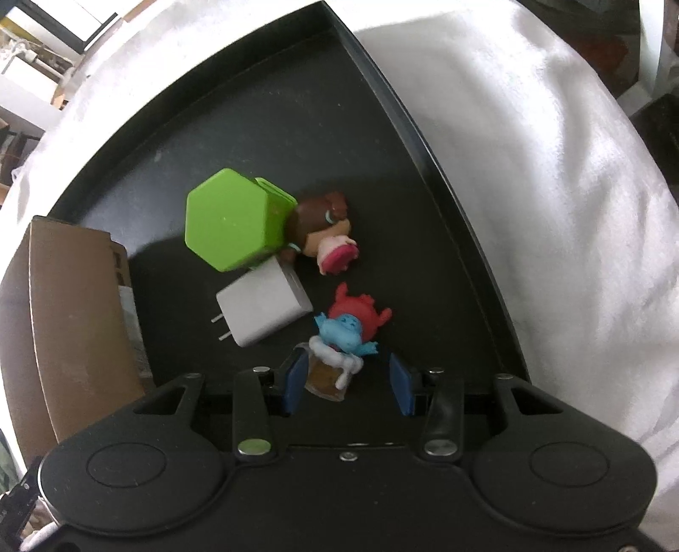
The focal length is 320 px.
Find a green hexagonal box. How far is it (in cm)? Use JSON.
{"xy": [229, 221], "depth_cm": 14.1}
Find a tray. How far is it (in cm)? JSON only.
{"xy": [276, 106], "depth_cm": 20.2}
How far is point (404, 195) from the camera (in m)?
0.173
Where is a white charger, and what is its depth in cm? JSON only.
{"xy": [263, 309], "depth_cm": 16.5}
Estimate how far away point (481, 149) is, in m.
0.158
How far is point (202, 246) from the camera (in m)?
0.145
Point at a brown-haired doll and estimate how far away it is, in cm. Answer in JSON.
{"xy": [322, 234], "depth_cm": 15.9}
